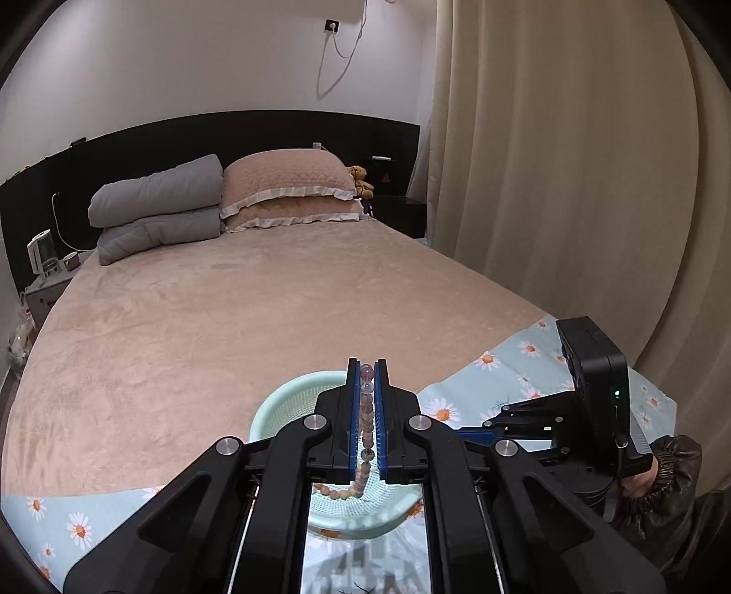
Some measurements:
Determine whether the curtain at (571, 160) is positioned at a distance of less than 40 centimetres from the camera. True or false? false
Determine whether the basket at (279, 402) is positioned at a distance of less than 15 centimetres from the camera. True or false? false
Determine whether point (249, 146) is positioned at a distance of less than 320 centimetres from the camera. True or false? true
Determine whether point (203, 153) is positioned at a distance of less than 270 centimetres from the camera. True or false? true
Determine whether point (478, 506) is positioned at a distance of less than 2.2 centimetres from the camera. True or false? false
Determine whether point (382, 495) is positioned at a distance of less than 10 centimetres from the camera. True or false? false
